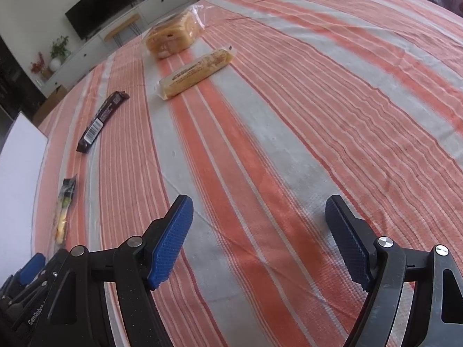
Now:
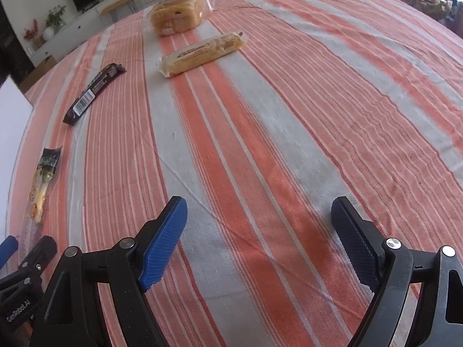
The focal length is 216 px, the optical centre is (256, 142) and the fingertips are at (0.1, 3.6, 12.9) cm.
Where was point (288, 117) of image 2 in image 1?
[277, 125]
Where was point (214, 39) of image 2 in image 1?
[205, 57]
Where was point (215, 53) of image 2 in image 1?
[207, 70]
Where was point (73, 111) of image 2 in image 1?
[84, 140]
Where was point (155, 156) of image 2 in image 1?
[159, 175]
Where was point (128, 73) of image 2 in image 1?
[131, 99]
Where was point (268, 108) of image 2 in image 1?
[258, 119]
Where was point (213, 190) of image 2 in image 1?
[210, 202]
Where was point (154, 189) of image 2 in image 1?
[159, 205]
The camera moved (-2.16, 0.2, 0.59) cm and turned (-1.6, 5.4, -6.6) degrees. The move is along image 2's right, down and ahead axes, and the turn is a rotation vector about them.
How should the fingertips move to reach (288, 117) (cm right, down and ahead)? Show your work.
Same point in image 1: (277, 125)
Lens distortion: small
Without the rotation = (277, 125) rotated by (1.6, -5.4, 6.6) degrees = (259, 120)
Parallax in x = 259 - 288 = -29 px
Pixels from centre = 259 - 256 = 3 px
Depth = (focal length × move right - pixels from centre × move ahead) / parallax = (216 × (-2.16) - 3 × 0.59) / (-29) = (-466.56 - 1.77) / (-29) = -468.33 / (-29) = 16.1 cm
Right of the camera = (x - centre x) × depth / focal length = (288 - 256) × 16.1 / 216 = 2.4 cm
Down from the camera = (y - centre y) × depth / focal length = (117 - 142) × 16.1 / 216 = -1.9 cm
From the fingertips = (right, down, depth) - fingertips = (2.4, -1.9, 16.1) - (0.1, 3.6, 12.9) = (2.3, -5.5, 3.2) cm
Between the fingers? no
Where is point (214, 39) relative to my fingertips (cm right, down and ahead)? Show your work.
Same point in image 1: (205, 57)
Lens distortion: significant, but it mostly cancels in the depth
Without the rotation = (205, 57) rotated by (1.6, -5.4, 6.6) degrees = (193, 41)
Parallax in x = 193 - 214 = -21 px
Pixels from centre = 193 - 256 = -63 px
Depth = (focal length × move right - pixels from centre × move ahead) / parallax = (216 × (-2.16) - (-63) × 0.59) / (-21) = (-466.56 - (-37.17)) / (-21) = -429.39 / (-21) = 20.4 cm
Right of the camera ≈ -4.4 cm
Down from the camera ≈ -10.6 cm
From the fingertips = (right, down, depth) - fingertips = (-4.4, -10.6, 20.4) - (0.1, 3.6, 12.9) = (-4.5, -14.2, 7.5) cm
Between the fingers? no
